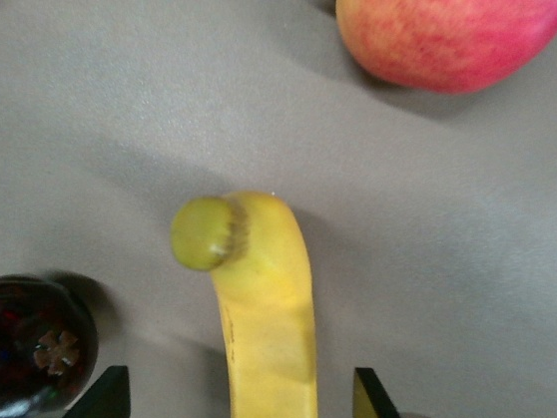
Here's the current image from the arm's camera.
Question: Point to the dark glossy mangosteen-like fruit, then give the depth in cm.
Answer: 16,350, 14.0 centimetres

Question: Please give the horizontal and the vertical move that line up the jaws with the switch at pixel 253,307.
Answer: not in frame

